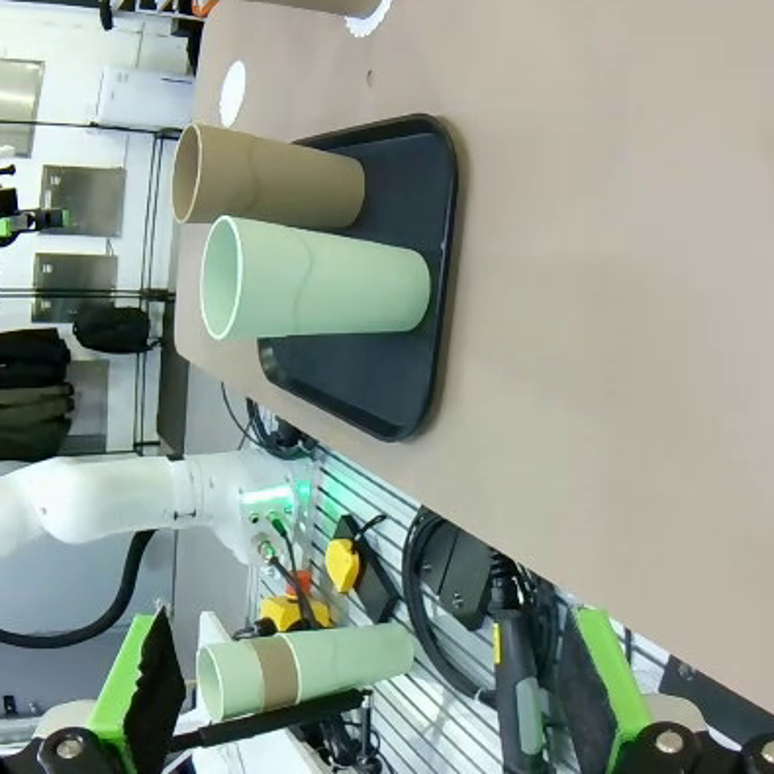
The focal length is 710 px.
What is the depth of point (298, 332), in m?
0.505
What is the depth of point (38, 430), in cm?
395.8
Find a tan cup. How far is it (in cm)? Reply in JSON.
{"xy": [281, 179], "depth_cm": 57.0}
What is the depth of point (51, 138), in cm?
374.8
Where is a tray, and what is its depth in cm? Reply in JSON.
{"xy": [388, 385], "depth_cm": 58.9}
